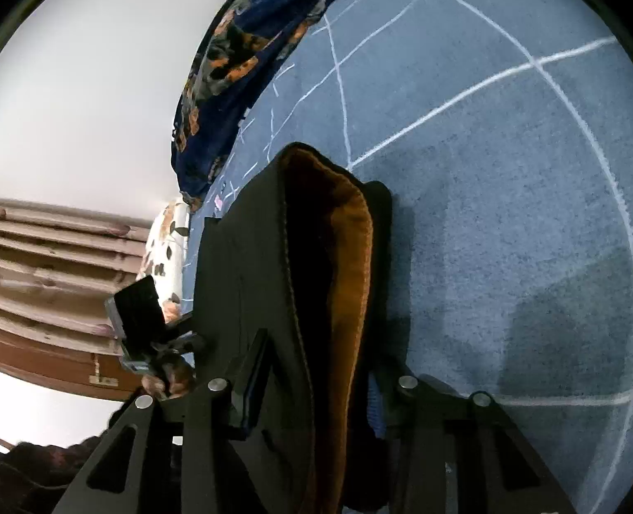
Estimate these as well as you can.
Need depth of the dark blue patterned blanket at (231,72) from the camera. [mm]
336 millimeters
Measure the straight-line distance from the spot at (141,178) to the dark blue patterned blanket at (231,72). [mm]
773 millimeters
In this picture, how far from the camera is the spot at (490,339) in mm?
69 millimeters
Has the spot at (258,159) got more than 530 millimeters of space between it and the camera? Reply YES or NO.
NO
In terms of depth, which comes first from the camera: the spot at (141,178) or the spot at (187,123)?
the spot at (187,123)
